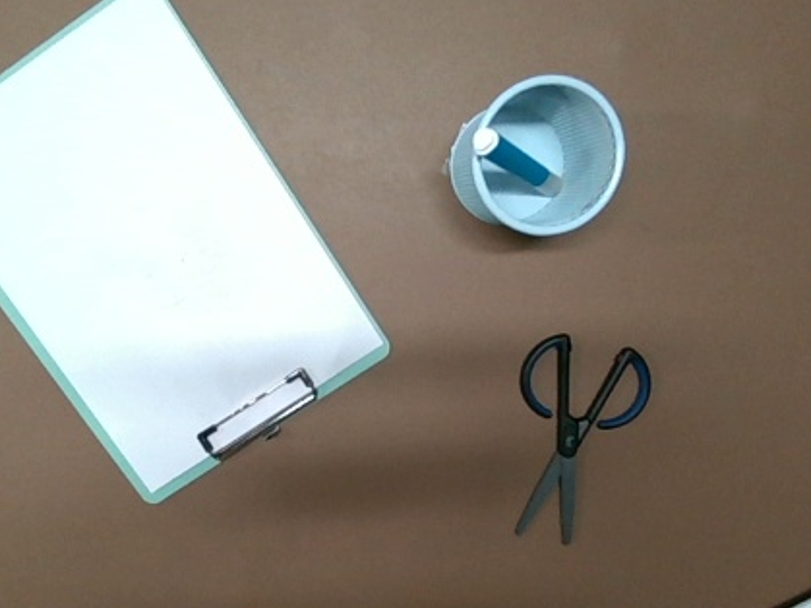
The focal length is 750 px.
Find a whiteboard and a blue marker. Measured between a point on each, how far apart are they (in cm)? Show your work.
Whiteboard: pixel (99, 182), depth ≈ 52.8 cm
Blue marker: pixel (490, 144), depth ≈ 41.4 cm
Offset across the image ≈ 25.5 cm
Depth offset = 52.8 - 41.4 = 11.4 cm
Total distance = √(offset across the image² + depth offset²) = √(25.5² + 11.4²) = 27.9 cm
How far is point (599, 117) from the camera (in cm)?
43.6
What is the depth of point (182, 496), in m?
0.58
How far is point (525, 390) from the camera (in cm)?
56.0
